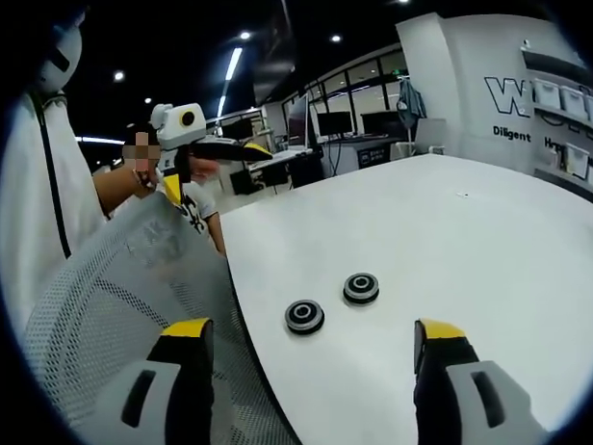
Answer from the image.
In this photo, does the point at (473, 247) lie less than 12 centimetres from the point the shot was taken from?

no

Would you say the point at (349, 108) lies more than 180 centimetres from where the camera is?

yes

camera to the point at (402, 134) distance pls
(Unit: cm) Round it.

roughly 224 centimetres

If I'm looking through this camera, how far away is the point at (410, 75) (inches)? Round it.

roughly 71 inches

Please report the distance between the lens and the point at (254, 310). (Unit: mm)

roughly 248 millimetres

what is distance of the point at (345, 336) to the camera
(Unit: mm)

roughly 185 millimetres

